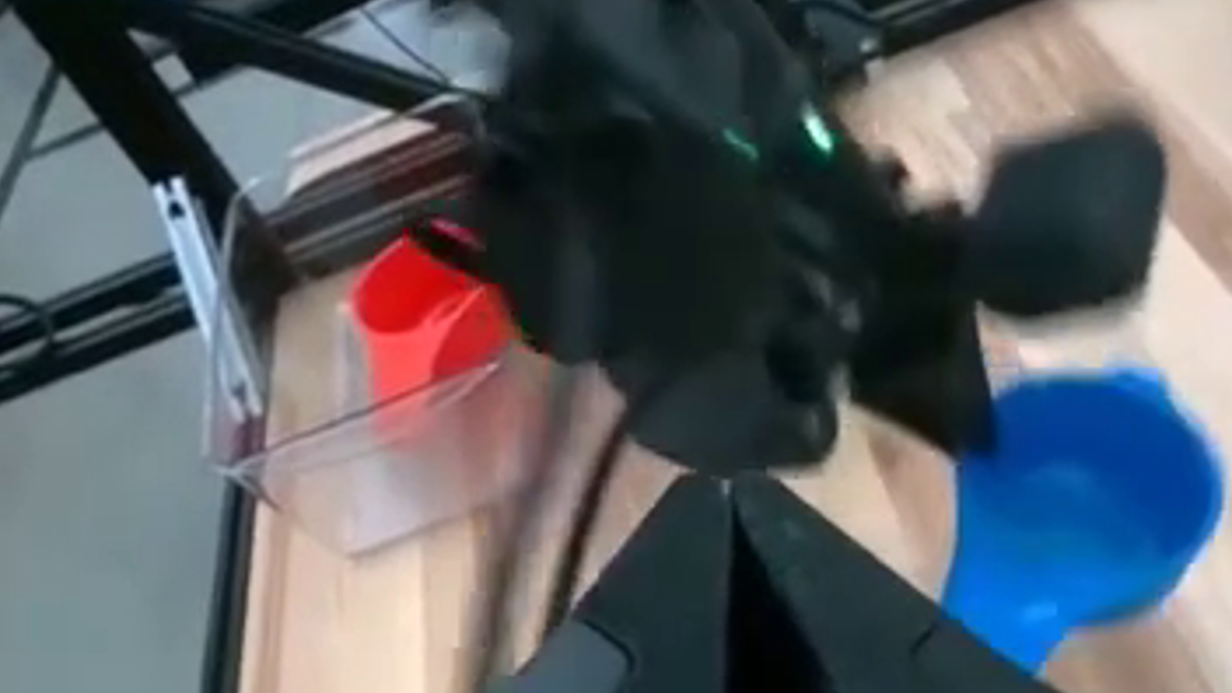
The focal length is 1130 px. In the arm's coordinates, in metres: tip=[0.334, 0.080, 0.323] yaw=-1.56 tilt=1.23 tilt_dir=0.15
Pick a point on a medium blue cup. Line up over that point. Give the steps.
Medium blue cup: at (1093, 502)
Where the gripper would land: below the image
Gap right in the image ≈ 0.061 m
Gap up in the image ≈ 0.171 m
Image right, in the arm's axes = (cos(yaw), sin(yaw)) = (cos(-1.56), sin(-1.56)) = (0.011, -1.000)
Image up, in the arm's axes = (-sin(yaw), cos(yaw)) = (1.000, 0.011)
Move = gap right × image right + gap up × image up = 0.061 × (0.011, -1.000) + 0.171 × (1.000, 0.011) = (0.172, -0.059) m
Goal = tip + move = (0.334, 0.080) + (0.172, -0.059) = (0.506, 0.021) m
Length of the move = √(0.172² + (-0.059)²) = 0.182 m
Already lined up (within 0.02 m)? 0.182 ≥ 0.02, so no
